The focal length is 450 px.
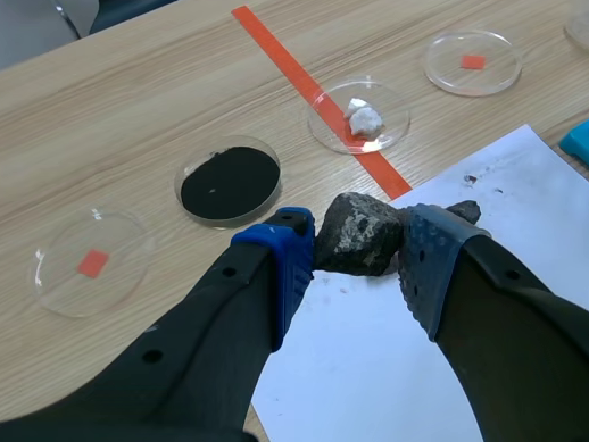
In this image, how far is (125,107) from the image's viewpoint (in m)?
0.44

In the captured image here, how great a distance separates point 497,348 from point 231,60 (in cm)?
43.2

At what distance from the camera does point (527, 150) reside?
0.35m

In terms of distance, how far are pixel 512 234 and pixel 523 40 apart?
0.23 m

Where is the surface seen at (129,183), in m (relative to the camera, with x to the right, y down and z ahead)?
(-0.141, -0.032, 0.388)

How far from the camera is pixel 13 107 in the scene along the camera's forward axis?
46.3cm

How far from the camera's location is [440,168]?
35.7cm

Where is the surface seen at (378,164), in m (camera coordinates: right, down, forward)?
(0.069, -0.047, 0.367)

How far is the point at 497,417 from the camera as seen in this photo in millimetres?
94

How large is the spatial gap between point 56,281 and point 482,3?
489 millimetres

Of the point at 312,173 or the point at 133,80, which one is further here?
the point at 133,80

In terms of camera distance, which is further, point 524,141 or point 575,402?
point 524,141

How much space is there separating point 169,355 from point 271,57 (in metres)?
0.43

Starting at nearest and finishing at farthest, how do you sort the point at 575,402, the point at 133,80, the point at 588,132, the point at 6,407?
the point at 575,402, the point at 6,407, the point at 588,132, the point at 133,80

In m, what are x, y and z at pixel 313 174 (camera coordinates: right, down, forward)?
(0.016, -0.038, 0.370)

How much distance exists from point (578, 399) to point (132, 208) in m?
0.35

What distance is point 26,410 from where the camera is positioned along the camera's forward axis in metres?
0.29

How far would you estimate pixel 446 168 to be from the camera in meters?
0.36

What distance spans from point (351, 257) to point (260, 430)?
0.19m

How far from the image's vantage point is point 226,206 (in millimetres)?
357

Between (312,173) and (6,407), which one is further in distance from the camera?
(312,173)

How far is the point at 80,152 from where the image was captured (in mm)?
415

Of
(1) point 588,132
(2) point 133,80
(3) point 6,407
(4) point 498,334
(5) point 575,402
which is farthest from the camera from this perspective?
(2) point 133,80
